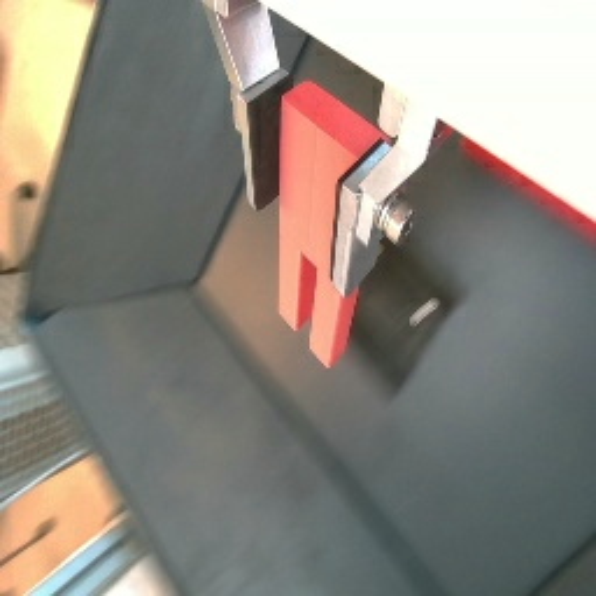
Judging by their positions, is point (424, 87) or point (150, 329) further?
point (150, 329)

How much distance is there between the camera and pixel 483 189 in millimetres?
376

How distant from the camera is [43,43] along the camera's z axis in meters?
1.695

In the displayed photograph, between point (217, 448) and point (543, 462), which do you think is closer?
point (543, 462)

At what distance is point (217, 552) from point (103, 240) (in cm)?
34.2

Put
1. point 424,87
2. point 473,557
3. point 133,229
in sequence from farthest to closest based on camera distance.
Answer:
point 133,229 → point 473,557 → point 424,87

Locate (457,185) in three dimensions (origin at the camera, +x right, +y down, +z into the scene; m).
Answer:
(0.178, -0.091, 0.387)

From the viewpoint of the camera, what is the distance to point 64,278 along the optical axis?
1.681 ft

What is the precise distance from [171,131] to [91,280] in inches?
8.04

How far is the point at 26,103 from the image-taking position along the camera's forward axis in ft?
5.857

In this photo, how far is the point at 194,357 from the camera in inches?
20.13

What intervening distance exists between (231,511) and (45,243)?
0.364 m

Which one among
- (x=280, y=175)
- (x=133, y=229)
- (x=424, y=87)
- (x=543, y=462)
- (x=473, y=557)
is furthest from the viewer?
(x=133, y=229)

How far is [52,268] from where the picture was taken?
503 millimetres

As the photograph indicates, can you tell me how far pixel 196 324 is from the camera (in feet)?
1.738

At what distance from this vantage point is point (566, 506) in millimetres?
365

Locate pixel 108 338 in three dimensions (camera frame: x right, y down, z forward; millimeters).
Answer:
(-260, 43, 514)

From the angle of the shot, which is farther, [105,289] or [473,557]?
[105,289]

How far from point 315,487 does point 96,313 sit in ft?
1.188

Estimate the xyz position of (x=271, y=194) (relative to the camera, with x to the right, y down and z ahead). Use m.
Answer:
(-0.009, -0.033, 0.156)

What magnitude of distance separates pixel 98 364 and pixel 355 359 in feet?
1.145

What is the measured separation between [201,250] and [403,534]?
0.390 meters

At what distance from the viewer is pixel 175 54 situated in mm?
424
